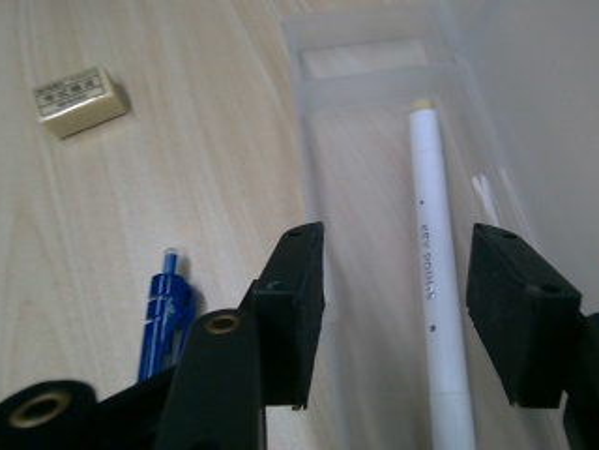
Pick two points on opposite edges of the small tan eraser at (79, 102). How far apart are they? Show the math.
Physical size ≈ 2.4 cm
Opposite edges: (69, 75), (89, 126)
Apparent size = √((89 − 69)² + (126 − 75)²) = 55 px
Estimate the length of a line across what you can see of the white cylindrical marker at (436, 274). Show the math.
Physical size ≈ 1.2 cm
Opposite edges: (422, 276), (456, 273)
Apparent size = √((456 − 422)² + (276 − 273)²) = 34 px
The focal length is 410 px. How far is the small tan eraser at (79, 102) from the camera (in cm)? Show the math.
Distance from the camera = focal length × physical size / apparent size = 410 × 2.4 / 55 = 17.9 cm
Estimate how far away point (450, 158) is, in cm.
17.8
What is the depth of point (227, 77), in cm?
19.9
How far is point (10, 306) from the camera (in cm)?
15.1
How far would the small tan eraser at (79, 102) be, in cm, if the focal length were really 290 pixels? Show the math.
Distance from the camera = focal length × physical size / apparent size = 290 × 2.4 / 55 = 12.7 cm
